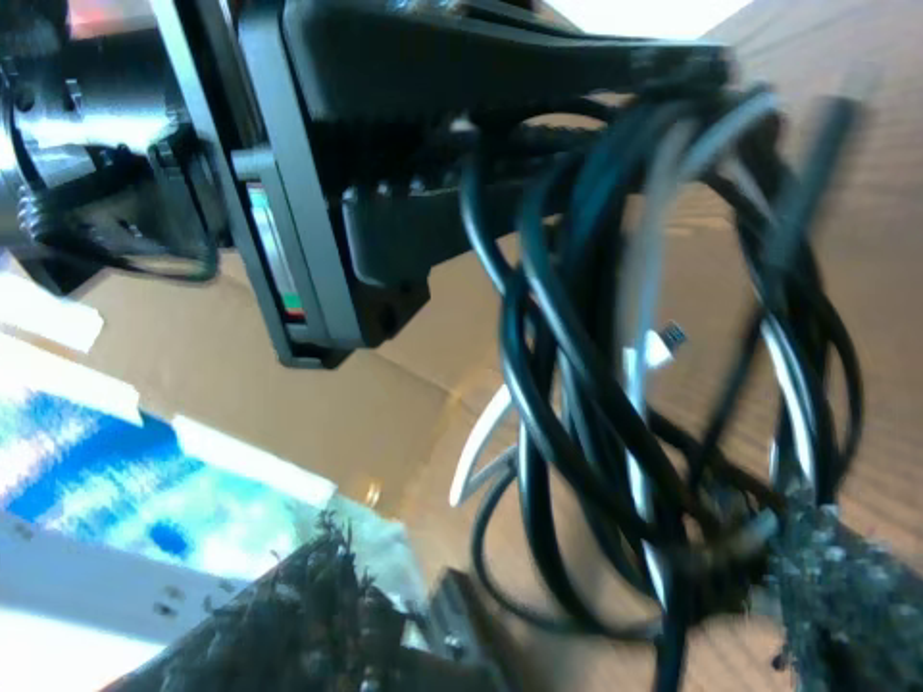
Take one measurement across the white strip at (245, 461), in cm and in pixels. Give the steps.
Physical size ≈ 23.2 cm
Opposite edges: (174, 430), (329, 497)
Size in the image = sqrt((329 - 174)^2 + (497 - 430)^2) = 169 px
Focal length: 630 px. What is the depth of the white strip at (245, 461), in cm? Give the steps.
Distance = focal length * physical size / size in the image = 630 * 23.2 / 169 = 86.5 cm
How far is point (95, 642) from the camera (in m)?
0.314
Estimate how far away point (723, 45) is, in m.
0.739
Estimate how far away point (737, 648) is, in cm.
30.0
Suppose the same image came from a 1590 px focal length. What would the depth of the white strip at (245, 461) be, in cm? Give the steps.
Distance = focal length * physical size / size in the image = 1590 * 23.2 / 169 = 218.3 cm
